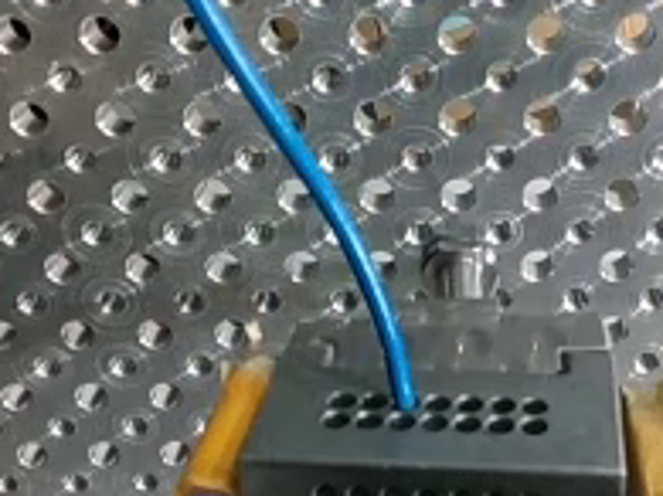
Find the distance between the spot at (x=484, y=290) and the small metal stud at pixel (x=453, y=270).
Roughly 1.1 centimeters.
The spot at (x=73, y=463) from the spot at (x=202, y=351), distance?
Somewhere around 5.6 centimeters.
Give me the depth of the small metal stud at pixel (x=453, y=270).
25.1 centimeters or so.
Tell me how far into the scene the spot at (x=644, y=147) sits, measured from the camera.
Roughly 23.7 centimeters.
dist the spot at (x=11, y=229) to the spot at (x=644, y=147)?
Looks like 15.7 centimeters.
